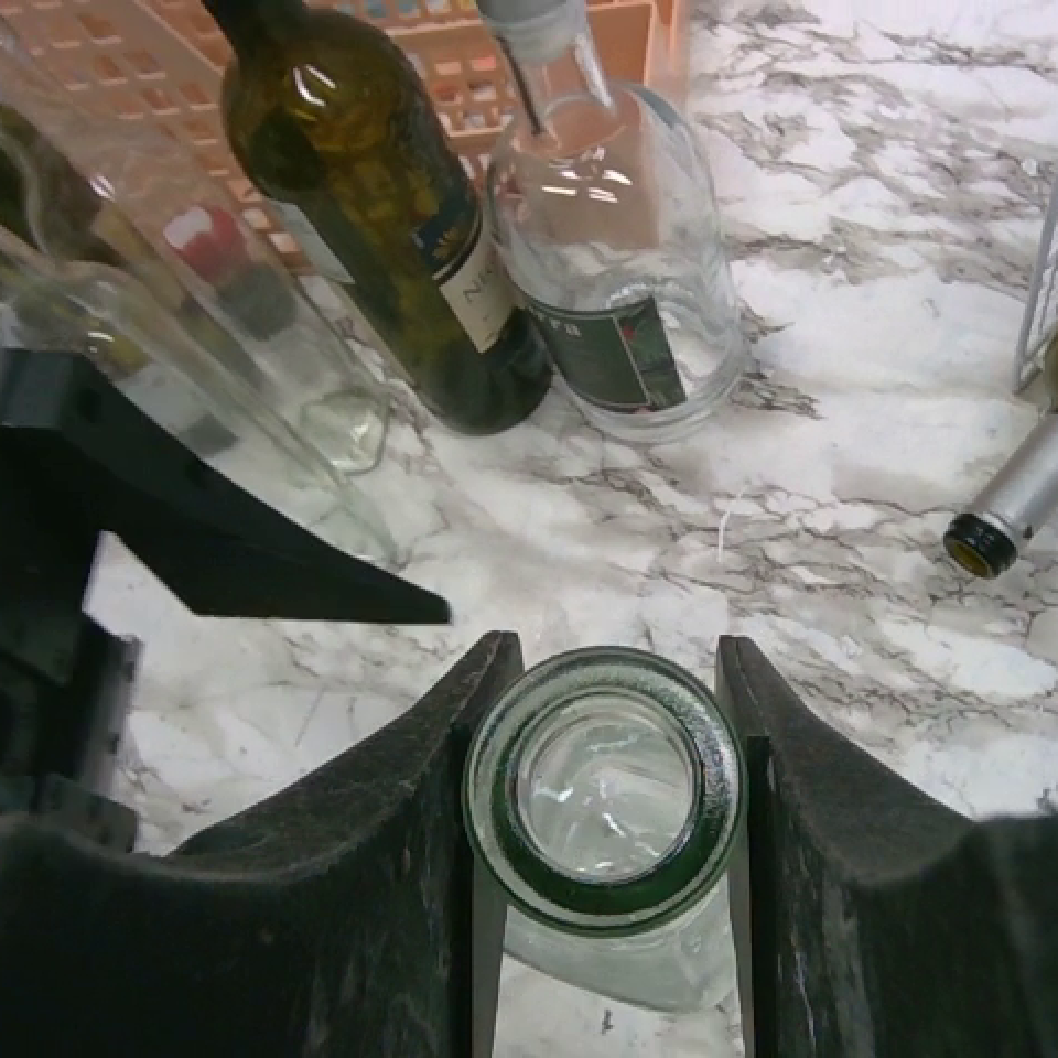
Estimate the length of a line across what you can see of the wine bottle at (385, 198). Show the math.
Real span ≈ 6.9 cm
Opposite edges: (299, 242), (460, 161)
Apparent span = √((460 − 299)² + (242 − 161)²) = 180 px
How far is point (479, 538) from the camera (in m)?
0.477
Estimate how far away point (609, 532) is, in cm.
46.4
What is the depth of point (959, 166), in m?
0.515
